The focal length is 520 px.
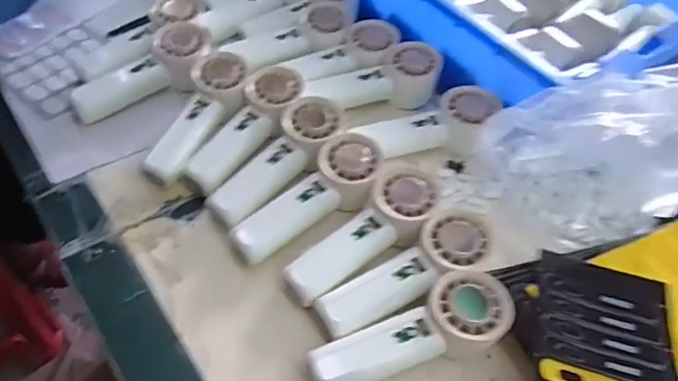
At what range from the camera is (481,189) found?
556 millimetres

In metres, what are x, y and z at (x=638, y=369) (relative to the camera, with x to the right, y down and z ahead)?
(0.225, 0.136, 0.411)

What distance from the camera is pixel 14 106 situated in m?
0.54

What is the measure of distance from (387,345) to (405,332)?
0.060ft

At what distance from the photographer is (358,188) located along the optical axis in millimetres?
477

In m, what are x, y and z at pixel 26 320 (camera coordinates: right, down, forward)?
(-0.667, 0.277, 1.048)

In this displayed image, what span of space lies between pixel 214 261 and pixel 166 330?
72mm

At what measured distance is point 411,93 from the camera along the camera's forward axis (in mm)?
629

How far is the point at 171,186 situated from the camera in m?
0.49

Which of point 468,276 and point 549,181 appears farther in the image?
point 549,181

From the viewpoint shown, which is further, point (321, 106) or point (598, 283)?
point (321, 106)

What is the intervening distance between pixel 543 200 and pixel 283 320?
0.29m

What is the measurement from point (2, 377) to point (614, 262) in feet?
3.75

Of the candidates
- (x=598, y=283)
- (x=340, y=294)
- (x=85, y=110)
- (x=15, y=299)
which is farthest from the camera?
(x=15, y=299)

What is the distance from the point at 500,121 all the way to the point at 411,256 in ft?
0.53

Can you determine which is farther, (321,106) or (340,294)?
(321,106)

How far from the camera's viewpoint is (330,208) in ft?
1.57

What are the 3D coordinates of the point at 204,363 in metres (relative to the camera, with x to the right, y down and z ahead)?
(-0.102, 0.132, 0.384)

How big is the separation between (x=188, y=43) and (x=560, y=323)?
461 millimetres

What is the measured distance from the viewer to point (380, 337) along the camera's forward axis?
0.39m

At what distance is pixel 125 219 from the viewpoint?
0.47 meters

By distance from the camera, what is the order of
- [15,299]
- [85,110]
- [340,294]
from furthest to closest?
[15,299] → [85,110] → [340,294]

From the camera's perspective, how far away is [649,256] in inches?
19.55
